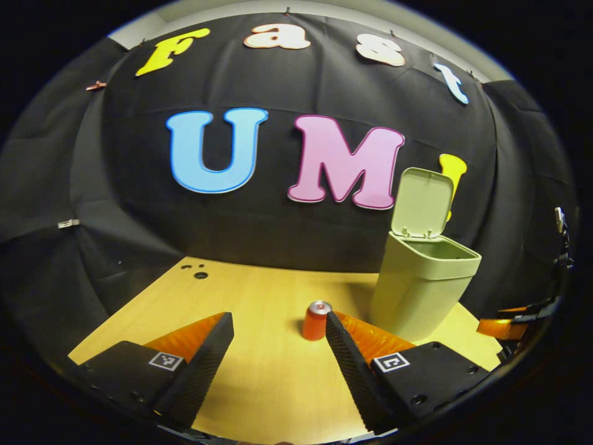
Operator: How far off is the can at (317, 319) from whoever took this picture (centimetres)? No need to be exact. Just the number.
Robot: 38
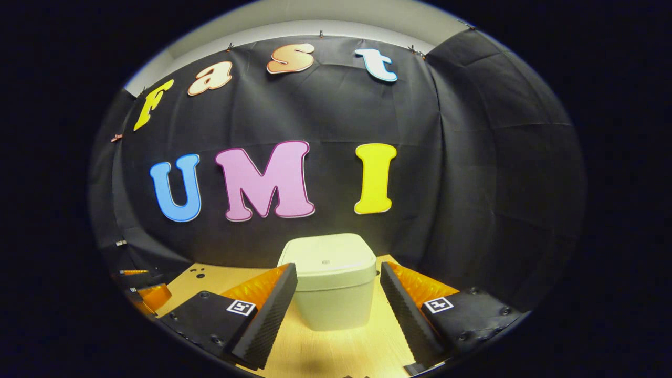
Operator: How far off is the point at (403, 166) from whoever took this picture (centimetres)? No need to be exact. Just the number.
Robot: 61
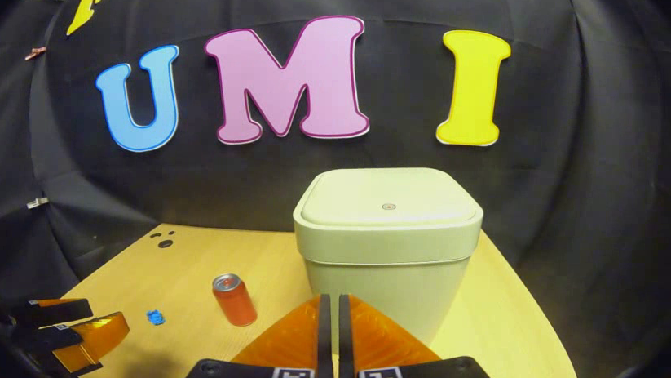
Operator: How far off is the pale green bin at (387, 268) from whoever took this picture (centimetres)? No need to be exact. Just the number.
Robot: 25
